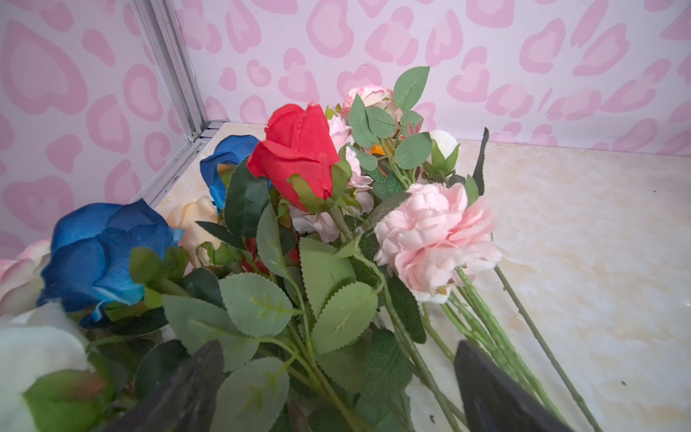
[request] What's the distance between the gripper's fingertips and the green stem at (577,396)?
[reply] About 7.8 inches straight-line.
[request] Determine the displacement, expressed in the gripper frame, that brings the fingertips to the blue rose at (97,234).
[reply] Move the gripper 4.9 inches left, 0.9 inches up and 1.9 inches forward.
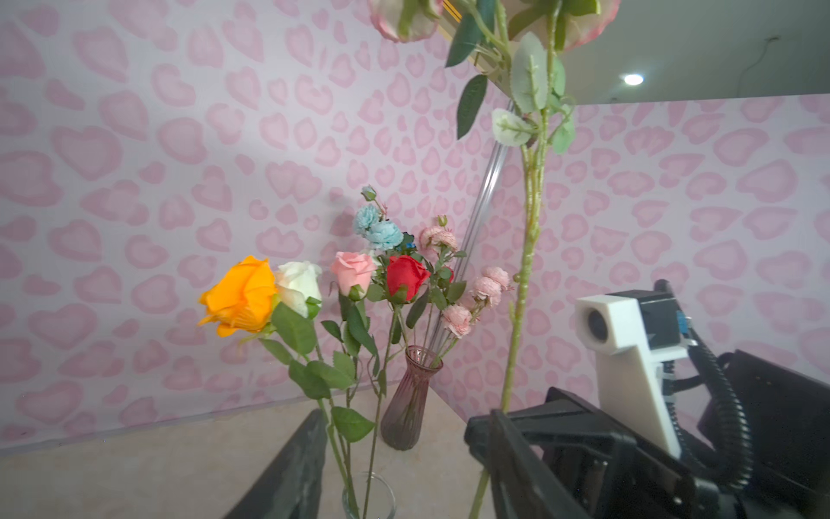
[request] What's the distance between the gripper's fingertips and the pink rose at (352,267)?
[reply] About 11.2 inches straight-line.
